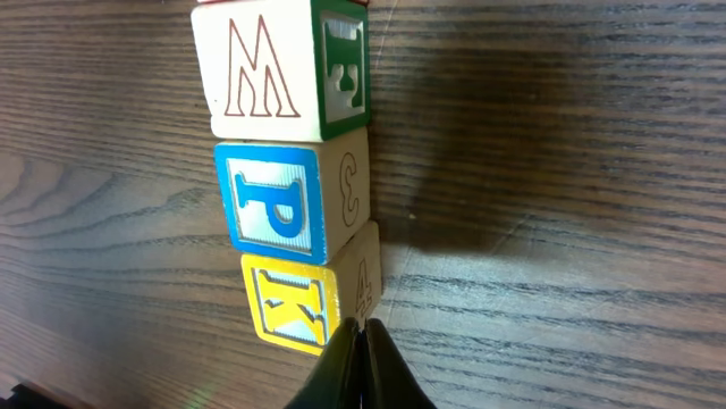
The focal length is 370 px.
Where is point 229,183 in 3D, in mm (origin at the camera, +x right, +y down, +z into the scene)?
(-33, -5, 93)

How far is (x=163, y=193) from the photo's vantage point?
15.0 cm

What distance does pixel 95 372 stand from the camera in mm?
238

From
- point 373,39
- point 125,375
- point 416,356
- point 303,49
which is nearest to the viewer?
point 303,49

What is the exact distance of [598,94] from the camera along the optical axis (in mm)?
82

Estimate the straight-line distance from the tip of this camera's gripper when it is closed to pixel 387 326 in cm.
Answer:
3.7

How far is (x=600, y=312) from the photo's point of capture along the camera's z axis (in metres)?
0.099

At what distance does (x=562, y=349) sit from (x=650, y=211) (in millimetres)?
47

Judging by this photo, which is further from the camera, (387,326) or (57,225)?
(57,225)

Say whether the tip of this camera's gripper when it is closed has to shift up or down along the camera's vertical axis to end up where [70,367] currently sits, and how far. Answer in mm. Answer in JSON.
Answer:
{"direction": "down", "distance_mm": 79}

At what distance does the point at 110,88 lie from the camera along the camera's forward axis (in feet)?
0.462

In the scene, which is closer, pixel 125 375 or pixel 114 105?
pixel 114 105

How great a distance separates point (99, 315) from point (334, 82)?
0.212 meters

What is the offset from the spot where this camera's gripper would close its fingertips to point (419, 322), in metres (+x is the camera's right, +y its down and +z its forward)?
(0.020, 0.005, 0.029)

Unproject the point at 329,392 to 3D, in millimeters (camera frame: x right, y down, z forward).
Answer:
(-5, 30, 58)

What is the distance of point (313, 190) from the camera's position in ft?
0.279

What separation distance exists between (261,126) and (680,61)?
0.089m

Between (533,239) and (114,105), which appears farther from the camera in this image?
(114,105)

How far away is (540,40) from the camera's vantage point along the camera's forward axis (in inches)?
3.26

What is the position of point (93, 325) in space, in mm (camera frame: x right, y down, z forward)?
(-158, 73, 217)

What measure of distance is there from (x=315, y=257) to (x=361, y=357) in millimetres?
26

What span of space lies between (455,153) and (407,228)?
0.027 m

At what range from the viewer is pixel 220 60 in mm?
81

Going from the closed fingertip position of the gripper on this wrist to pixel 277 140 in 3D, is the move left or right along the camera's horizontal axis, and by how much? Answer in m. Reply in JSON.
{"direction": "left", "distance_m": 0.019}

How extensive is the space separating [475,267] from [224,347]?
12.7cm

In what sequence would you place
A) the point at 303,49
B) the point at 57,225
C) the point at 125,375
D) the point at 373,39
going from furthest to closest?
the point at 125,375
the point at 57,225
the point at 373,39
the point at 303,49

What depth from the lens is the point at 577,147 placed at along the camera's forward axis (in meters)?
0.087
